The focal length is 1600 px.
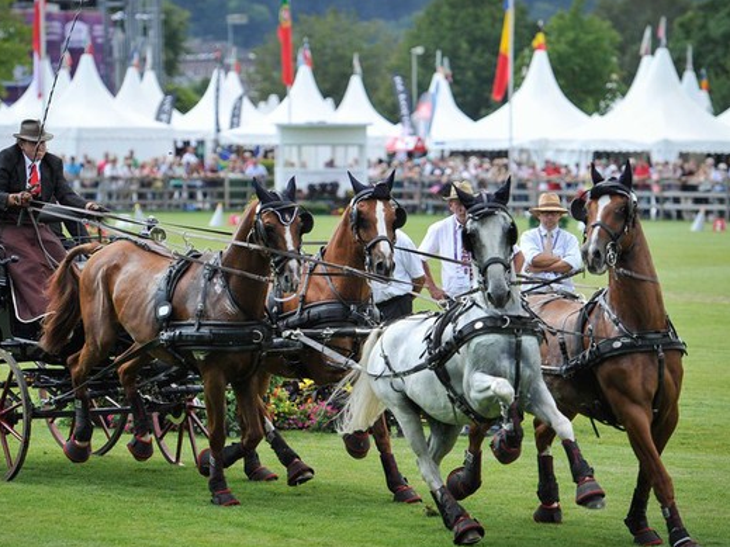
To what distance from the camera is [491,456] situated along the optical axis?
46.6ft

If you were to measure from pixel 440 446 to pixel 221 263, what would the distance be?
7.67ft

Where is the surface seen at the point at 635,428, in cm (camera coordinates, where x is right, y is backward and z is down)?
(165, -985, 95)

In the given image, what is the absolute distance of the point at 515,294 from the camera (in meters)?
9.89

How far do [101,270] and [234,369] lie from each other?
168 cm

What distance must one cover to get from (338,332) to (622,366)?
2.74m

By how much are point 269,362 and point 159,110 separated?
56853 millimetres

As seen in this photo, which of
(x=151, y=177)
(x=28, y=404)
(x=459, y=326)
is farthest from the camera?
(x=151, y=177)

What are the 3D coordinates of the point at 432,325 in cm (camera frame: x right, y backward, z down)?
(44, -1048, 34)

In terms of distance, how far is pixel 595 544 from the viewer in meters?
10.2

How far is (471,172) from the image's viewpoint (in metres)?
57.1

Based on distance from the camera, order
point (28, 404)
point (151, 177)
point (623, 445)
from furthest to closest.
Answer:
point (151, 177)
point (623, 445)
point (28, 404)

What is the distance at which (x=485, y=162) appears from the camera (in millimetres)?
61164

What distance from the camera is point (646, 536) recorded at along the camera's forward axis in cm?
1009

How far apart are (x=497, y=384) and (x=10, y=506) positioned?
3.84 m

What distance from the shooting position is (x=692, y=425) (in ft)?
51.6

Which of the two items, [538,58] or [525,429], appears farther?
[538,58]

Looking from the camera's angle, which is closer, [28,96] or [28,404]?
[28,404]

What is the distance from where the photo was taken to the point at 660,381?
32.8 ft

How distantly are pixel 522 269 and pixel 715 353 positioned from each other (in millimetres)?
8991

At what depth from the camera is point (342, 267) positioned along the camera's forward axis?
11260 millimetres

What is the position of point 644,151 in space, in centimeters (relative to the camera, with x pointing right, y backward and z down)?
(998, -5738, -436)

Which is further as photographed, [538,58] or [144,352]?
[538,58]
